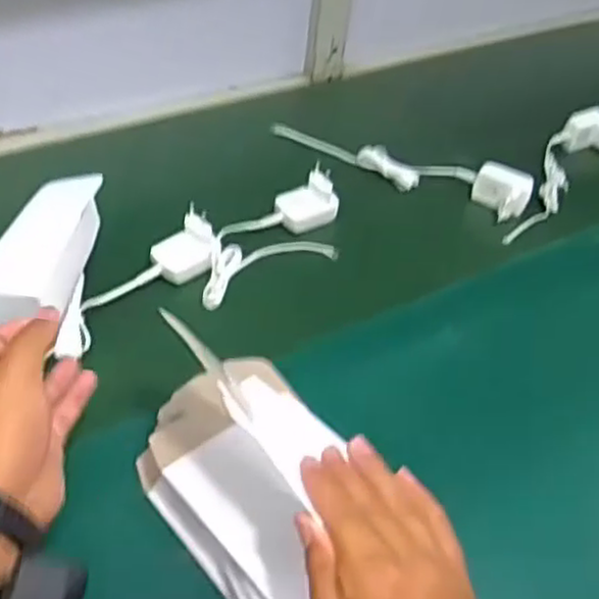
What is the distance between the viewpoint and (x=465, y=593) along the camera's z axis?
1.203 feet

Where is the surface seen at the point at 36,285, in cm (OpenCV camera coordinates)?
(-20.0, -1.1, 56.3)

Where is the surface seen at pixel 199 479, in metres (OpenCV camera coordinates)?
(-0.065, 0.117, 0.488)

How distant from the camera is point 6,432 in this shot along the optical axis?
0.386 metres

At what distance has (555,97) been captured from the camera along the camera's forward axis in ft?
4.829

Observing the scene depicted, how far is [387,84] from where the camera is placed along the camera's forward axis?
0.986 meters

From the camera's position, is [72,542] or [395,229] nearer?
[72,542]

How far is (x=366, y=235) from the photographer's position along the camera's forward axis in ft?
2.557

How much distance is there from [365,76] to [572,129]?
0.913ft

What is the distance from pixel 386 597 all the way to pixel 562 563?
0.839ft

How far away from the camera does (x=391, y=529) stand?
14.48 inches

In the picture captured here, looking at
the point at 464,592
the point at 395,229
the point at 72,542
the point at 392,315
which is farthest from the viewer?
the point at 395,229

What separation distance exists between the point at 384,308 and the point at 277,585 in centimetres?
32.1

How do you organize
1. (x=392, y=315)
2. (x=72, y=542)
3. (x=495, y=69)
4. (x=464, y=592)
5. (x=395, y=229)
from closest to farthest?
1. (x=464, y=592)
2. (x=72, y=542)
3. (x=392, y=315)
4. (x=395, y=229)
5. (x=495, y=69)

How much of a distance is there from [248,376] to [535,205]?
445 millimetres

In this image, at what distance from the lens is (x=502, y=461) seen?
59.0 cm

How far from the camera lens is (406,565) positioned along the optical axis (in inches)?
13.75

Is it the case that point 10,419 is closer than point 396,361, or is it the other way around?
point 10,419

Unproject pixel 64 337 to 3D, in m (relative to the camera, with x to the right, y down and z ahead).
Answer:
(-0.192, 0.031, 0.608)

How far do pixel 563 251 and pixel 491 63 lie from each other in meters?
0.897

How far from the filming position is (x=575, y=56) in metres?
1.436

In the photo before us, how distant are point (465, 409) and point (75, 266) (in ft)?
1.132

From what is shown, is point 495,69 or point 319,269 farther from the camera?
point 495,69
